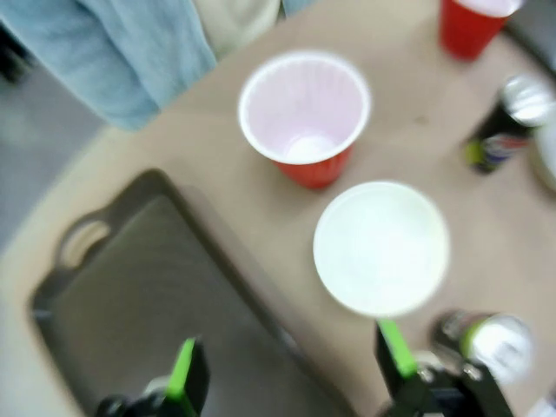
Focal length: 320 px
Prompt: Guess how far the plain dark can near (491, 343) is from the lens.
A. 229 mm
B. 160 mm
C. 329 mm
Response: B. 160 mm

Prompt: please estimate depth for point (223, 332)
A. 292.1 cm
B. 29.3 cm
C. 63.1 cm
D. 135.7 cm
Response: B. 29.3 cm

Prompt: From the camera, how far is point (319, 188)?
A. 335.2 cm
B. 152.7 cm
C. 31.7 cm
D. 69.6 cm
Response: C. 31.7 cm

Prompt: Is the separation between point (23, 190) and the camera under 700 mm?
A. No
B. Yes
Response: A. No

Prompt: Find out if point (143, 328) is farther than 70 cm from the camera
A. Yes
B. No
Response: B. No

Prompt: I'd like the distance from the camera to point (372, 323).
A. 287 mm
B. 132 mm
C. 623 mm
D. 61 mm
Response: A. 287 mm

